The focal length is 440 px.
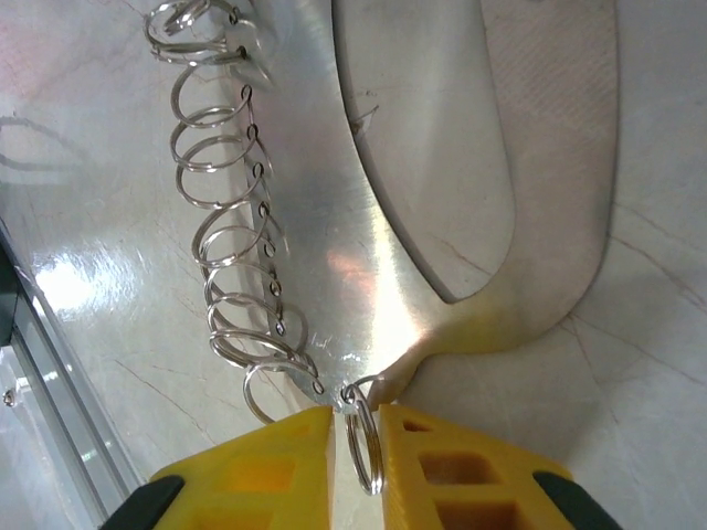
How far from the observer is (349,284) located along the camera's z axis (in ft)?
0.326

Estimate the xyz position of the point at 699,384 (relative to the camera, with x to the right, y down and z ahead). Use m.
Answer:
(0.051, 0.017, 0.063)

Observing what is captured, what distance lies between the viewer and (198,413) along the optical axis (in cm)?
14.4

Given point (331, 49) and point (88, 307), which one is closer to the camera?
point (331, 49)

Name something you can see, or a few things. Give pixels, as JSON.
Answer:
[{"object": "small wire ring", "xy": [365, 447]}]

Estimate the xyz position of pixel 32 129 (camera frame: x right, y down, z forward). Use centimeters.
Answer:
(-15.2, -6.6, 20.7)

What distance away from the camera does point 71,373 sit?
0.209m

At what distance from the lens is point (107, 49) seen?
157 mm

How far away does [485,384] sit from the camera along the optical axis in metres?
0.082

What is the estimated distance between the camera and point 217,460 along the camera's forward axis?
69 mm

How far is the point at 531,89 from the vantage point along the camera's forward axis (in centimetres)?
7.2

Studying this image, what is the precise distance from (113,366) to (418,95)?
0.541 ft

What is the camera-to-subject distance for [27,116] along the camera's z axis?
0.689ft

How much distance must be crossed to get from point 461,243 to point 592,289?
0.077 feet

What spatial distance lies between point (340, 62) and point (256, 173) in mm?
35

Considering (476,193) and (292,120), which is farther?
(292,120)

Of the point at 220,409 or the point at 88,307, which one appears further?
the point at 88,307
